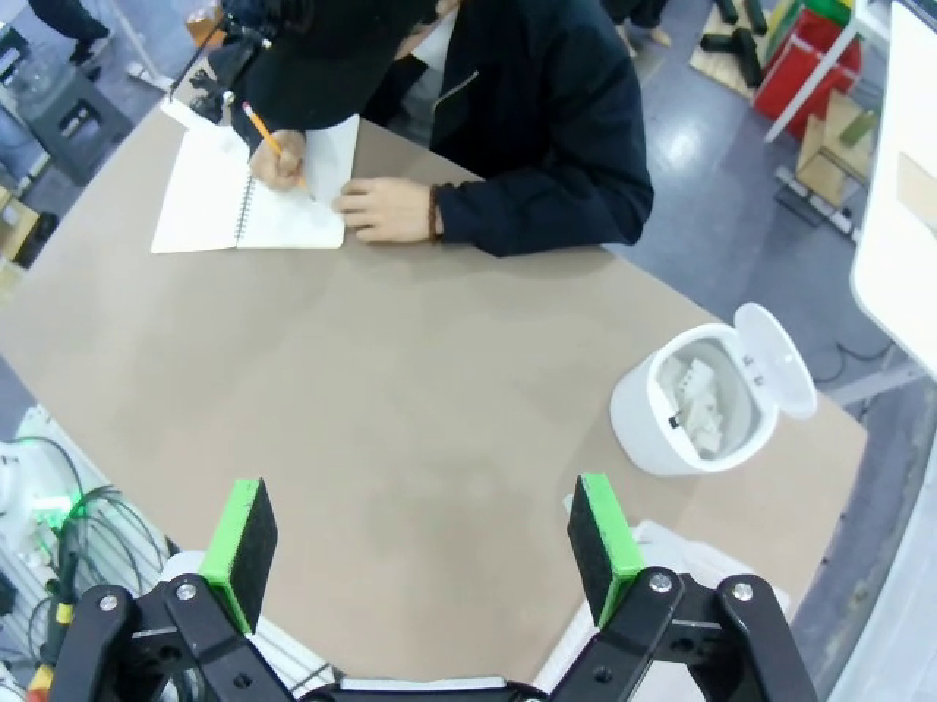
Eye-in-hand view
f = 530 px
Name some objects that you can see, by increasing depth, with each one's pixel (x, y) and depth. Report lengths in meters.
- white trash bin: [760, 370]; 0.466 m
- spiral notebook: [213, 201]; 0.653 m
- white cloth: [415, 120]; 0.793 m
- wooden block: [842, 111]; 1.394 m
- red plastic bin: [811, 34]; 1.508 m
- wooden block: [814, 171]; 1.528 m
- gray plastic stool: [75, 122]; 1.707 m
- wooden block: [722, 68]; 1.822 m

